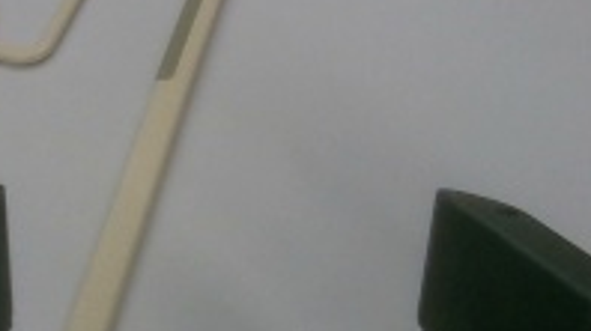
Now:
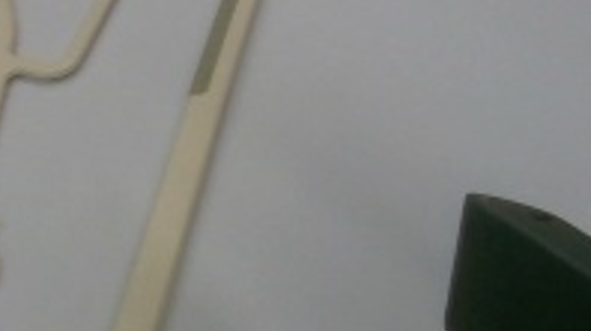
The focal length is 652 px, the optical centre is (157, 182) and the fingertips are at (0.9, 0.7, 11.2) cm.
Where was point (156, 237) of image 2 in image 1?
[119, 215]
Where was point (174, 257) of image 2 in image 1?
[136, 235]
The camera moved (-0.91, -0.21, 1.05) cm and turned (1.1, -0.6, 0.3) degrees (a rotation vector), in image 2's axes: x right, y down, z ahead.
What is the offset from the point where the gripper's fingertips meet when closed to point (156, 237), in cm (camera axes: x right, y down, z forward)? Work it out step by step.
Same point in image 1: (119, 215)
Lens distortion: small
Corrected for the turn = (119, 215) rotated by (-1.1, 0.6, -0.3) degrees = (126, 228)
Parallax in x = 126 - 156 = -30 px
Pixels from centre = 126 - 157 = -31 px
Depth = (focal length × move right - pixels from centre × move ahead) / parallax = (652 × (-0.91) - (-31) × 1.05) / (-30) = (-593.32 - (-32.55)) / (-30) = -560.77 / (-30) = 18.7 cm
Right of the camera = (x - centre x) × depth / focal length = (156 - 157) × 18.7 / 652 = 0.0 cm
Down from the camera = (y - centre y) × depth / focal length = (237 - 182) × 18.7 / 652 = 1.6 cm
From the fingertips = (right, down, depth) - fingertips = (0.0, 1.6, 18.7) - (0.9, 0.7, 11.2) = (-0.9, 0.9, 7.5) cm
Would the fingertips close on that exact spot? no
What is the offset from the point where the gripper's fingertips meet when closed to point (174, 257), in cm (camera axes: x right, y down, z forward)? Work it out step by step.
Same point in image 1: (136, 235)
Lens distortion: small
Corrected for the turn = (136, 235) rotated by (-1.1, 0.6, -0.3) degrees = (143, 248)
Parallax in x = 143 - 174 = -31 px
Pixels from centre = 143 - 157 = -14 px
Depth = (focal length × move right - pixels from centre × move ahead) / parallax = (652 × (-0.91) - (-14) × 1.05) / (-31) = (-593.32 - (-14.7)) / (-31) = -578.62 / (-31) = 18.7 cm
Right of the camera = (x - centre x) × depth / focal length = (174 - 157) × 18.7 / 652 = 0.5 cm
Down from the camera = (y - centre y) × depth / focal length = (257 - 182) × 18.7 / 652 = 2.2 cm
From the fingertips = (right, down, depth) - fingertips = (0.5, 2.2, 18.7) - (0.9, 0.7, 11.2) = (-0.4, 1.5, 7.5) cm
Would the fingertips close on that exact spot? no
